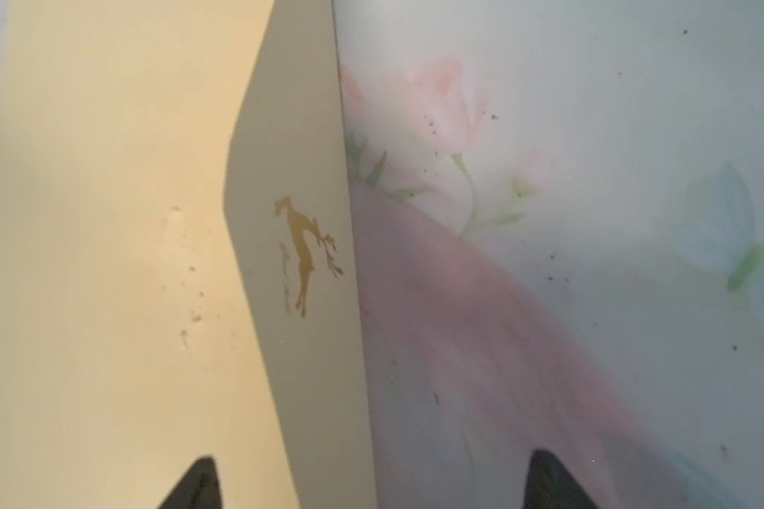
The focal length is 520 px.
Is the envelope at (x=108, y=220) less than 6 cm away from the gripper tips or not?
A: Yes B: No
B
